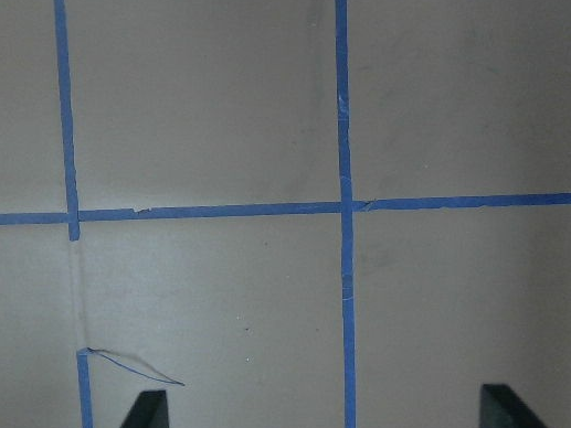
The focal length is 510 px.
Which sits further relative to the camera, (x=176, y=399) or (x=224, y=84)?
(x=176, y=399)

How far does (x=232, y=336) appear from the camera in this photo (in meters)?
0.47

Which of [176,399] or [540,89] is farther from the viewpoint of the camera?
[176,399]

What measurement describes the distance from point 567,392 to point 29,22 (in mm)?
588

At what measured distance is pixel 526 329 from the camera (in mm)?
470

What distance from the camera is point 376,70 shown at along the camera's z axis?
0.45 meters

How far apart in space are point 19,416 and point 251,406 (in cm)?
22.0

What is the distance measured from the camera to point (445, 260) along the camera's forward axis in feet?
1.52

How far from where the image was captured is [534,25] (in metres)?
0.44

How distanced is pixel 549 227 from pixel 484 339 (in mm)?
116

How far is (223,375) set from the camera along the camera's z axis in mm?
477

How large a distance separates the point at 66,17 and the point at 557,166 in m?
0.45

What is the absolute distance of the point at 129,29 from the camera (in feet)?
1.46

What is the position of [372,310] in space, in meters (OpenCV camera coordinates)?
(0.080, 0.088, 0.469)

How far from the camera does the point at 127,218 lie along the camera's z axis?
461 millimetres

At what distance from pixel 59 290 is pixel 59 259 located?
29 millimetres

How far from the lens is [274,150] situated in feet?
1.49

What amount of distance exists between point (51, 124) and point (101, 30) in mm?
93

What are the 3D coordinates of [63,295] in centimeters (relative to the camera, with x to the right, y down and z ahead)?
(-20.3, 7.4, 47.0)

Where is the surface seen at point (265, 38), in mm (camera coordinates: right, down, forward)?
(-17, -152, 444)
